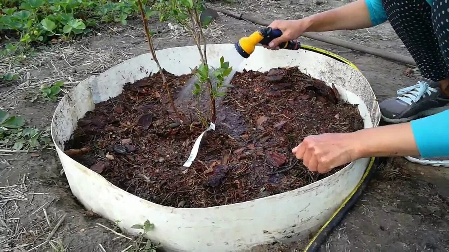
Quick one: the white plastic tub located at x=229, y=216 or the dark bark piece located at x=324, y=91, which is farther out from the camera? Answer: dark bark piece
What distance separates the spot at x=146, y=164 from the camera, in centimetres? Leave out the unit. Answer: 153.0
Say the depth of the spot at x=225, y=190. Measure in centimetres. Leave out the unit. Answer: 144.4
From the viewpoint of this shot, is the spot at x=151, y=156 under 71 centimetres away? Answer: No
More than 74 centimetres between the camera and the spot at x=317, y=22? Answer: Yes
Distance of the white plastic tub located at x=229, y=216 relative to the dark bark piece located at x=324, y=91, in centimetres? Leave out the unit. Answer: 59.1
